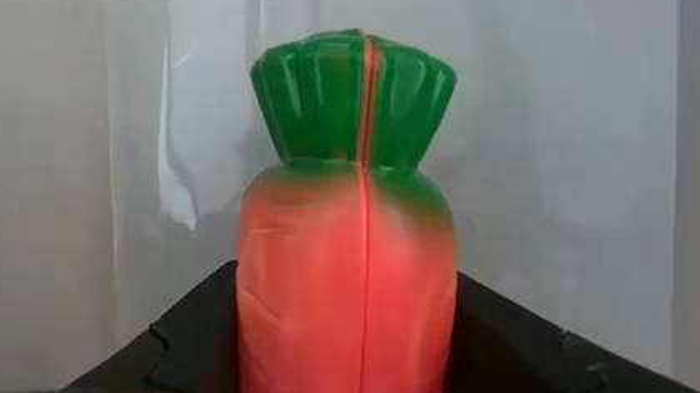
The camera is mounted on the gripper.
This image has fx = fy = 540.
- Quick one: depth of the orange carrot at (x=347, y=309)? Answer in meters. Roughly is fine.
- 0.08 m
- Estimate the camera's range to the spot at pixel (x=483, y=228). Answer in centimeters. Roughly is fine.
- 12 cm
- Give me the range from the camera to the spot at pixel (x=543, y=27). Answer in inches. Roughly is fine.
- 5 in
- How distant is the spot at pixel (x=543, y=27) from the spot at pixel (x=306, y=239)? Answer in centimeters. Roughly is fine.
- 7 cm
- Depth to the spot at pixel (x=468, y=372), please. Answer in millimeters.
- 89 mm
